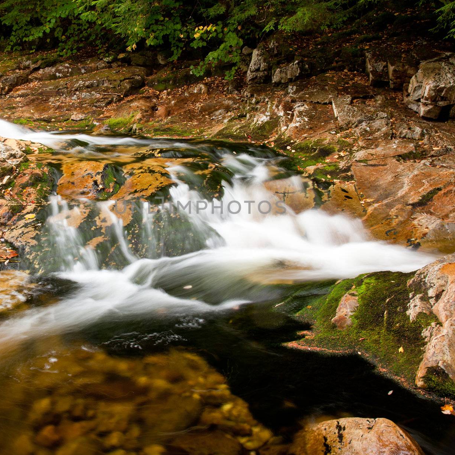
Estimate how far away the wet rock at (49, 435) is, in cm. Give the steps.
Edge pixels: (35, 442), (57, 431)
Real size ~ 16.5 cm
Apparent size = sqrt((57 - 35)**2 + (442 - 431)**2) = 25 px
Focal length ~ 360 px
Depth = focal length * real size / apparent size = 360 * 16.5 / 25 = 237.6 cm
